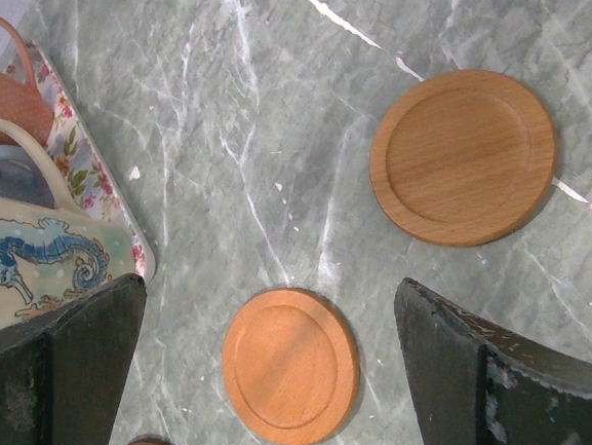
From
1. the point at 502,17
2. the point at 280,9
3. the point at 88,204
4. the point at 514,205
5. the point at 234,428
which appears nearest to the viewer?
the point at 514,205

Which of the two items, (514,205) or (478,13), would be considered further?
(478,13)

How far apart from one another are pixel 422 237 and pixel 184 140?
191 mm

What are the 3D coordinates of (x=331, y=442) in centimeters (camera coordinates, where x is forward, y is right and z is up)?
(24.5, 2.0, -12.3)

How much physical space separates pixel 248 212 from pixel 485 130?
0.486 ft

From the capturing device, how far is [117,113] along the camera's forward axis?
36.9cm

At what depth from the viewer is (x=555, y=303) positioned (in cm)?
20.2

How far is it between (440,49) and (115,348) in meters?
0.219

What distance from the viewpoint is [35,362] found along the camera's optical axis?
0.084 meters

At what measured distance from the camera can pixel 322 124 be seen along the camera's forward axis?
0.273 metres

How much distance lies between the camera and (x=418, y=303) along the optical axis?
0.403ft

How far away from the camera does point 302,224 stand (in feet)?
0.889

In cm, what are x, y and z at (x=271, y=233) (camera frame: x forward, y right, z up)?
(28.1, -1.6, -0.7)

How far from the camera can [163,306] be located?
31.7 cm

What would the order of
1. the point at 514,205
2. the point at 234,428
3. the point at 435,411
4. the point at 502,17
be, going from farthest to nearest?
the point at 234,428 → the point at 502,17 → the point at 514,205 → the point at 435,411

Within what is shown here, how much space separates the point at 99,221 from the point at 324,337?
0.635 ft

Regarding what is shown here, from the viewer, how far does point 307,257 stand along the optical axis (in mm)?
266

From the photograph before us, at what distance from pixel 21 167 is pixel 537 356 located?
39.0 centimetres

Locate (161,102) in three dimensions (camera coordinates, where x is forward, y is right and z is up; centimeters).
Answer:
(34.4, -10.5, 9.4)

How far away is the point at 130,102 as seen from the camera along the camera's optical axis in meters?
0.362

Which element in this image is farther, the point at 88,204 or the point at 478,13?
the point at 88,204

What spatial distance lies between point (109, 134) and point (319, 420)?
0.927 feet

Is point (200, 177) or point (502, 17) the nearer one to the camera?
point (502, 17)
